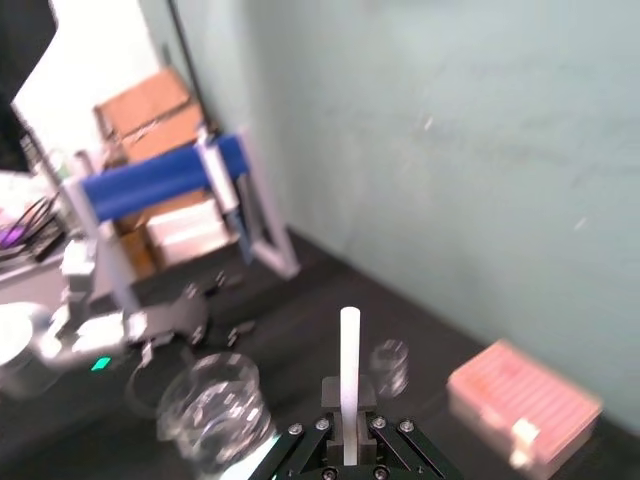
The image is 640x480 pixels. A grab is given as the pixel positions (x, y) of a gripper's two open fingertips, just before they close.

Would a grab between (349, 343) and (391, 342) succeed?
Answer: No

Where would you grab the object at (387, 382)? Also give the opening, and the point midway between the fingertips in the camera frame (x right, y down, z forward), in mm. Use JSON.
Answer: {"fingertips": [[365, 372], [414, 368]], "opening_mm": 61, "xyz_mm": [82, 155, 489]}

